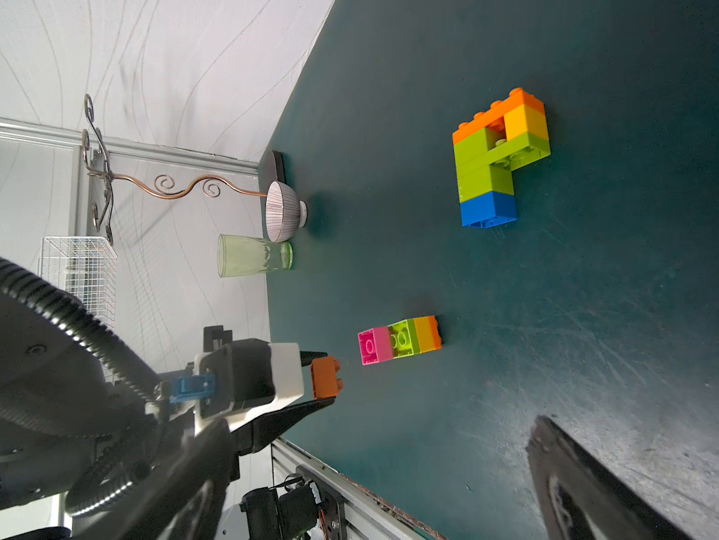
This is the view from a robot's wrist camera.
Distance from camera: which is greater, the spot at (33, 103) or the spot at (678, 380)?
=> It would be the spot at (33, 103).
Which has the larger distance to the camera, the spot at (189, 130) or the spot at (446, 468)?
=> the spot at (189, 130)
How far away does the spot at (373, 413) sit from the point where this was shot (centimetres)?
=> I'd say 41.4 cm.
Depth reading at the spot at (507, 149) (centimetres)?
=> It's 21.7 cm away.
